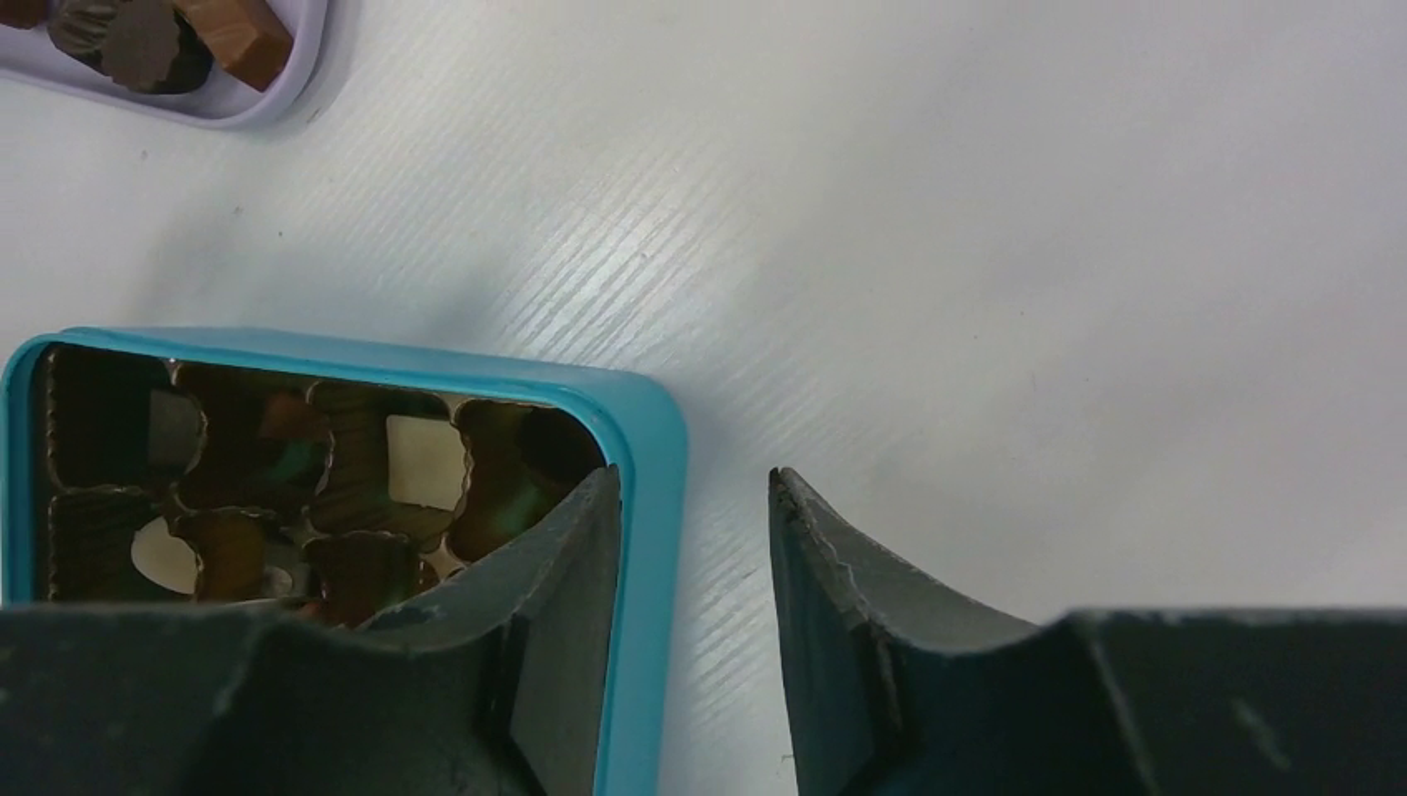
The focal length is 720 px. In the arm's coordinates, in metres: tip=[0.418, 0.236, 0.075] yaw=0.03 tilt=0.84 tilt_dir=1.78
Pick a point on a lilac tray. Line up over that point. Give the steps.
Lilac tray: pixel (226, 103)
Going straight down, the gripper lands at: (738, 442)
Offset right in the image ≈ -0.172 m
Offset up in the image ≈ 0.110 m
Image right, in the arm's axes = (cos(yaw), sin(yaw)) = (cos(0.03), sin(0.03)) = (1.000, 0.030)
Image up, in the arm's axes = (-sin(yaw), cos(yaw)) = (-0.030, 1.000)
Move = offset right × image right + offset up × image up = -0.172 × (1.000, 0.030) + 0.110 × (-0.030, 1.000) = (-0.175, 0.105) m
New position = tip + move = (0.418, 0.236) + (-0.175, 0.105) = (0.243, 0.341) m
Distance to move = √((-0.175)² + 0.105²) = 0.204 m
Lined up already (within 0.02 m)? 0.204 ≥ 0.02, so no
